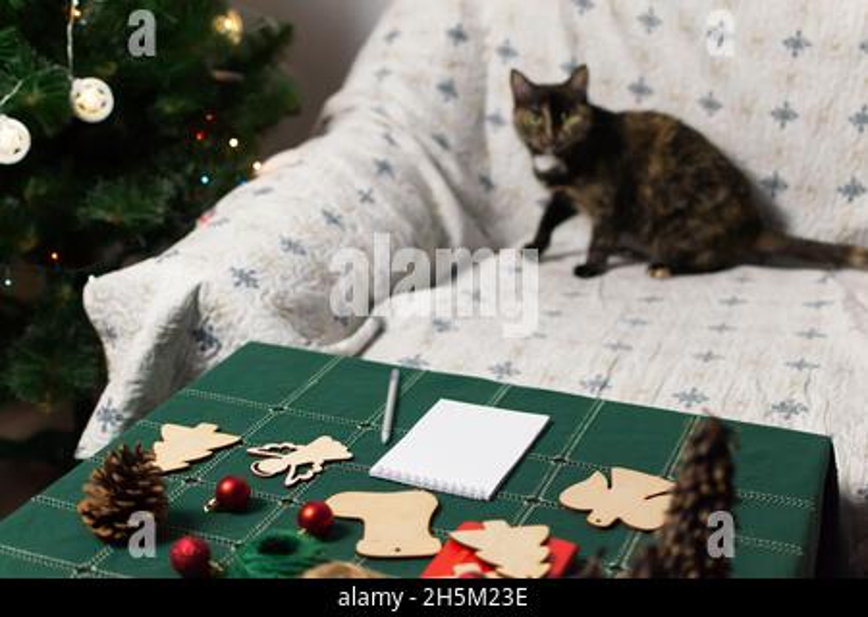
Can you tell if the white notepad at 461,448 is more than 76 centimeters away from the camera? Yep
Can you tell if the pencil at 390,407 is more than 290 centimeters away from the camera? Nope
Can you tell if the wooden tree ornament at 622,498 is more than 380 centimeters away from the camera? Nope
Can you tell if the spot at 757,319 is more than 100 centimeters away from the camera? Yep
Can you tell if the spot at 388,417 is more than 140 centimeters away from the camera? Yep
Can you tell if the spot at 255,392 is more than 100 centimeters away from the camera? Yep
